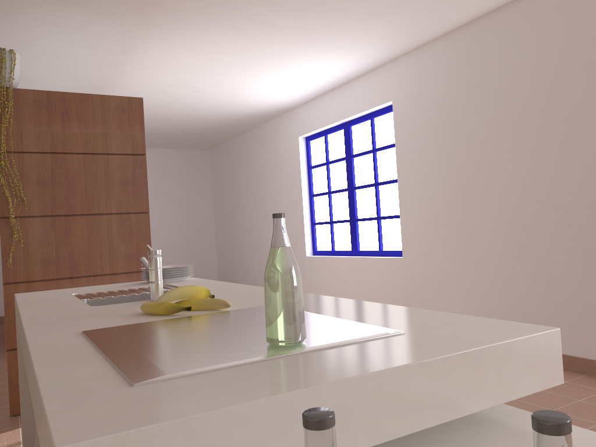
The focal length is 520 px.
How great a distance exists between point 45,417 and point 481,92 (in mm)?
3819

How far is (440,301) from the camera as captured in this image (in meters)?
4.30

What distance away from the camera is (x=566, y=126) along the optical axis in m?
3.28

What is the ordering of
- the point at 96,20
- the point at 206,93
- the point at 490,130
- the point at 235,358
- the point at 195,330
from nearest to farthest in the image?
the point at 235,358 < the point at 195,330 < the point at 96,20 < the point at 490,130 < the point at 206,93

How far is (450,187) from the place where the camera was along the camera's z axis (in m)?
4.14

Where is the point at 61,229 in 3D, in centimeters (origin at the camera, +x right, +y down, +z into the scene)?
(-150, 4, 328)

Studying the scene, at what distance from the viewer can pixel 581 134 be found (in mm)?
3194

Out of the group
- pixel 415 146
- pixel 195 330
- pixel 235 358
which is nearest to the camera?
pixel 235 358

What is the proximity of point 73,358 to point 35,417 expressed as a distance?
0.11 m

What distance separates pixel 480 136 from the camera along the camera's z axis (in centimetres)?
386

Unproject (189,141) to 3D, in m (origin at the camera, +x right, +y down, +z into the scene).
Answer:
(-1.67, -1.26, 7.93)

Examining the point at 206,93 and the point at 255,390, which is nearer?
the point at 255,390

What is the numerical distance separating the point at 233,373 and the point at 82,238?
2.90 meters

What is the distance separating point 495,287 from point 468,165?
0.94 m

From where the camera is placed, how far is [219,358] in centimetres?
83

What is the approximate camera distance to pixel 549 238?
3.41 metres

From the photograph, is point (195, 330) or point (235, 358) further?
point (195, 330)

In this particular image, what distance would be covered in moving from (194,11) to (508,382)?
323 centimetres

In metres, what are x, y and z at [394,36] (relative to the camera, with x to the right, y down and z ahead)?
(0.76, -1.48, 4.08)

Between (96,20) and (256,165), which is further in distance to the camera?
(256,165)

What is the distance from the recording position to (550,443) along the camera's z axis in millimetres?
308

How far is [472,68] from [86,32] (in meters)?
2.82

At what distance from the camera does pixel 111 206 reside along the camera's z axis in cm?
344
